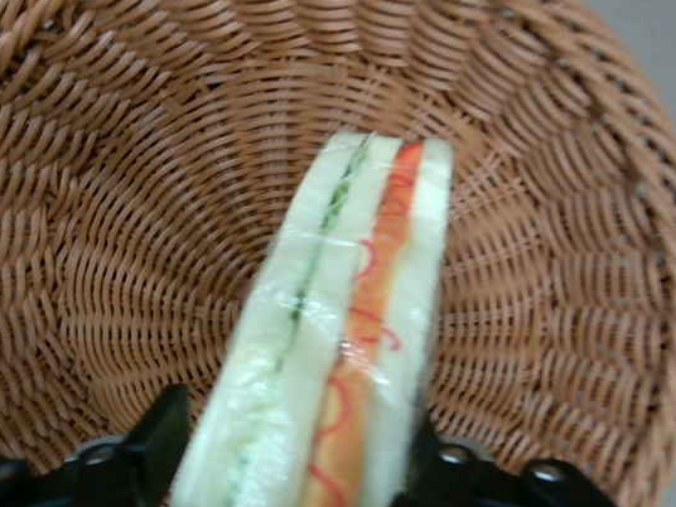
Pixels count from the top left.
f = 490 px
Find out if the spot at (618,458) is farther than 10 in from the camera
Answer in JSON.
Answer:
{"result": false}
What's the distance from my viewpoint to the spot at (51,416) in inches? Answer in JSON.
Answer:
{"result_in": 8.5}
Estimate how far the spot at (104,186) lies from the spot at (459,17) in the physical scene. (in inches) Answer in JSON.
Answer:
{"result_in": 6.2}
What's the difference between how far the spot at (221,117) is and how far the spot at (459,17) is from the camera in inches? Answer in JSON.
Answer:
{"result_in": 1.6}
